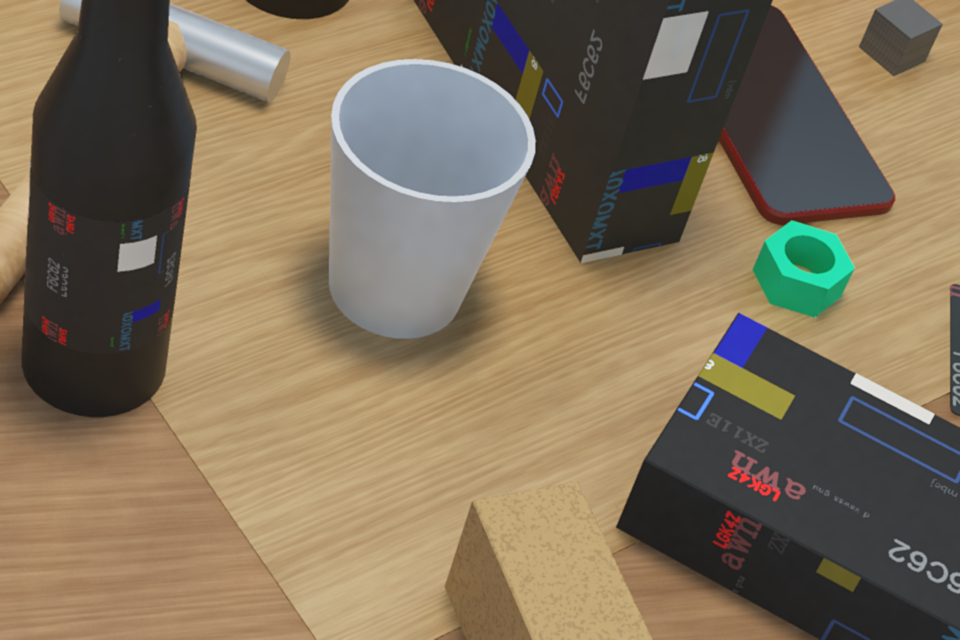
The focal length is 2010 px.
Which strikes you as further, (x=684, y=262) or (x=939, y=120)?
(x=939, y=120)

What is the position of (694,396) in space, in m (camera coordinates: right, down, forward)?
(0.089, 0.032, 0.834)

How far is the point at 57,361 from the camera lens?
0.80m

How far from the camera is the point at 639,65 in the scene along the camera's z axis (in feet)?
2.81

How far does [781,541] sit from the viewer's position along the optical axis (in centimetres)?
79.6

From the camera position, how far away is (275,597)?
2.575 feet

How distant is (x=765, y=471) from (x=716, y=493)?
0.03 m

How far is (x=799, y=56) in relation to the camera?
1067 mm

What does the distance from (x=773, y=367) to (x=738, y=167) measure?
17.6 centimetres

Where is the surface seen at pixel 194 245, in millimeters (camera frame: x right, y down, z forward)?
(-128, -33, 900)

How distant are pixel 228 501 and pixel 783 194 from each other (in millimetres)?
337

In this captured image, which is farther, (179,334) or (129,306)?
(179,334)

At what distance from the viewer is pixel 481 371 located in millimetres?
884

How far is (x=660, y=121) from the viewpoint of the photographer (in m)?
0.89

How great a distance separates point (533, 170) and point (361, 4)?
0.14m

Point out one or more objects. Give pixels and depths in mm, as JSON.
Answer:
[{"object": "cube", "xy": [900, 35], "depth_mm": 1070}, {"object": "phone", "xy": [798, 138], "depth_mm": 1021}]

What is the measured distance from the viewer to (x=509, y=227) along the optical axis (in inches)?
37.32

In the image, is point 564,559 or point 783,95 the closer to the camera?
point 564,559
